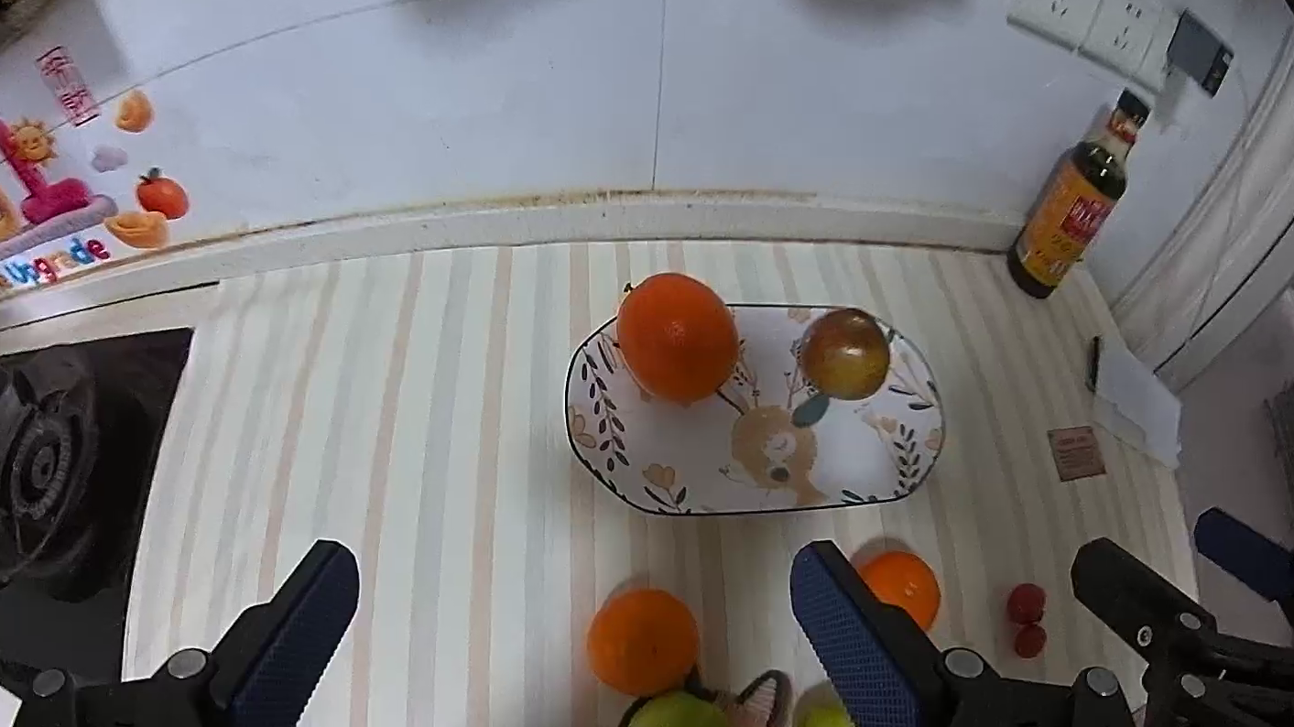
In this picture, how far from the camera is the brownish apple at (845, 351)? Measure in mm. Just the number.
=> 344
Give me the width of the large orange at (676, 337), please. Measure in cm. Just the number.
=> 7.4
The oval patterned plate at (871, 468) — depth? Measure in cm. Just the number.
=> 35.2
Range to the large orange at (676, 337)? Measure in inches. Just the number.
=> 13.3
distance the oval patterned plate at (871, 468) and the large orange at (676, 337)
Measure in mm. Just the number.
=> 171
